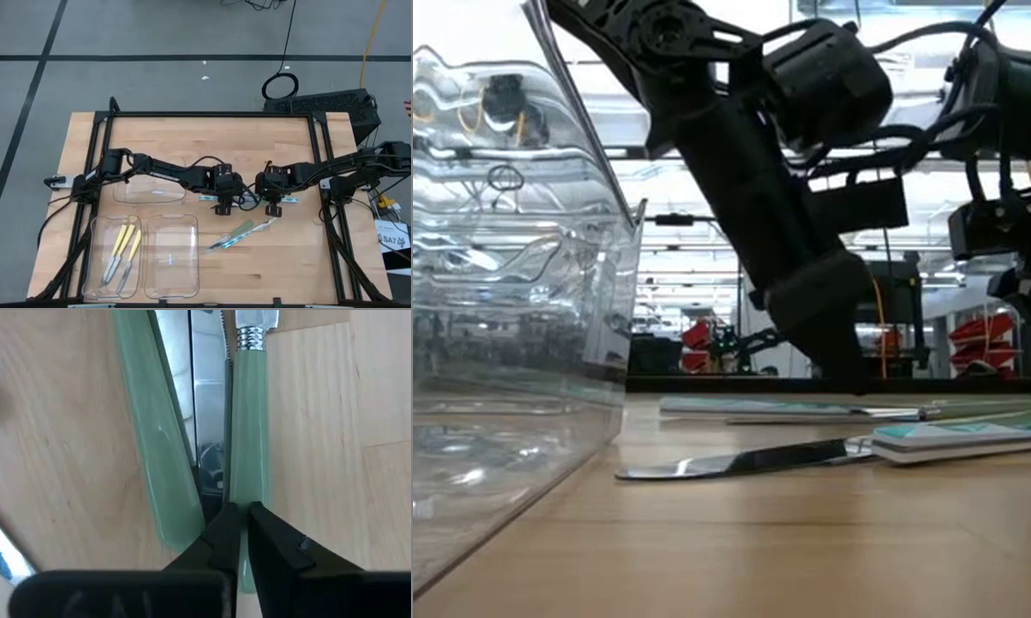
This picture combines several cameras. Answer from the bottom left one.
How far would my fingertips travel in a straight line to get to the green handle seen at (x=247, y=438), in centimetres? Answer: 3.2 cm
